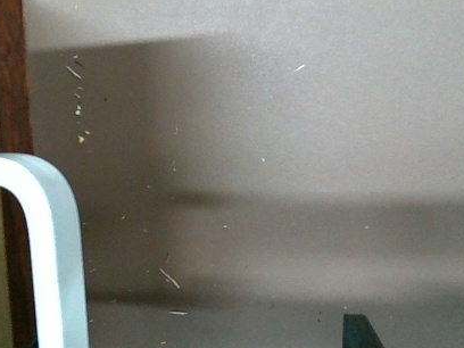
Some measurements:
To center on the handle, the arm must translate left.
To aim directly at the handle, the end effector must shift, in its own camera frame, up.
